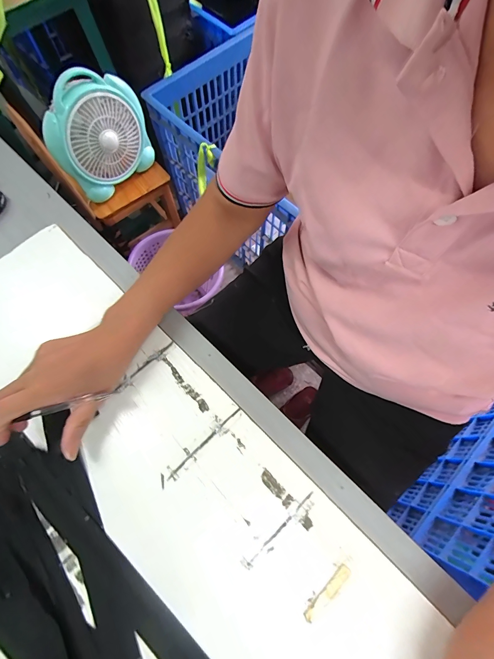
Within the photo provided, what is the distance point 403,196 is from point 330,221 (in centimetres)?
6.2

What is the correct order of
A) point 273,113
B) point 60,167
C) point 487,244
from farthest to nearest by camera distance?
1. point 60,167
2. point 273,113
3. point 487,244

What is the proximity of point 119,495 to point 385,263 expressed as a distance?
1.107 feet

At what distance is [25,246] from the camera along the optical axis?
425 mm

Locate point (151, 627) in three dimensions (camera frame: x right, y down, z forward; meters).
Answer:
(-0.089, 0.277, 0.298)

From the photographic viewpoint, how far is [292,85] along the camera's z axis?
0.748 ft

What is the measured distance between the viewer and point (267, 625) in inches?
11.75

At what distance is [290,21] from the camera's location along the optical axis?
0.203m

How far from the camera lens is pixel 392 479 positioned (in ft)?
1.529

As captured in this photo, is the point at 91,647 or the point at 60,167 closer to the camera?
the point at 91,647

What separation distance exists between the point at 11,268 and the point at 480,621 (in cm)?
61.1

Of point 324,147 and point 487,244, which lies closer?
point 487,244

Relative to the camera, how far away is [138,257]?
0.956 meters

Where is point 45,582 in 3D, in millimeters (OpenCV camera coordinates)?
(-191, 238, 302)

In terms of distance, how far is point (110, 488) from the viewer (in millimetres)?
333

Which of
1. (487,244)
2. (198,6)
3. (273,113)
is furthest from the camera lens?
(198,6)

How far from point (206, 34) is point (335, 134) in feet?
3.898

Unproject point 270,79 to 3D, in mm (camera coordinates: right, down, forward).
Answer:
(18, -190, 243)

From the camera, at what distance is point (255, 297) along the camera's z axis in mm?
512

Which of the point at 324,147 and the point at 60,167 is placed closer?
the point at 324,147

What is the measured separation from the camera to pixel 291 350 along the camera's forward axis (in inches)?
22.20

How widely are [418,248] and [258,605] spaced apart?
1.133 ft

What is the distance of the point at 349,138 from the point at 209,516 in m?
0.358
